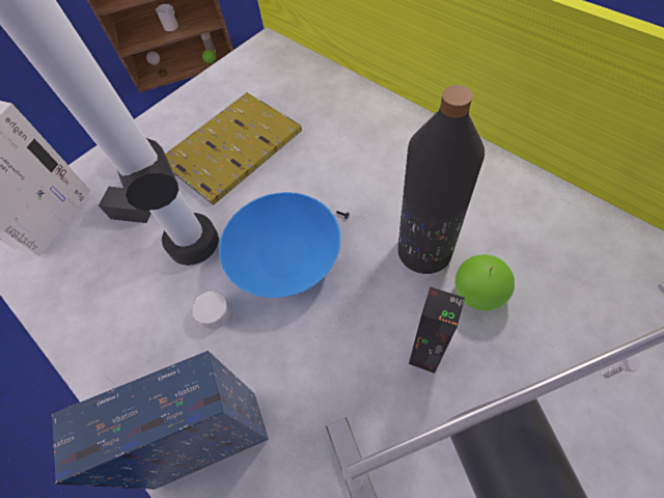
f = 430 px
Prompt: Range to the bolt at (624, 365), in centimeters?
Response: 34.1

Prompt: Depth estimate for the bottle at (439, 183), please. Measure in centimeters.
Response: 48.9

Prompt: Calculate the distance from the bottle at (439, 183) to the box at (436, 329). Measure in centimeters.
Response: 16.3

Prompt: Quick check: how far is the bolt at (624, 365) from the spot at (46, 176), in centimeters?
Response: 83.8

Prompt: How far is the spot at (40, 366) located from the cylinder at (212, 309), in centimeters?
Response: 127.5

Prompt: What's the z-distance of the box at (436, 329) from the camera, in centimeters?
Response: 46.8

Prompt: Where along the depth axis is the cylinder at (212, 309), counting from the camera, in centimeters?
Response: 65.3

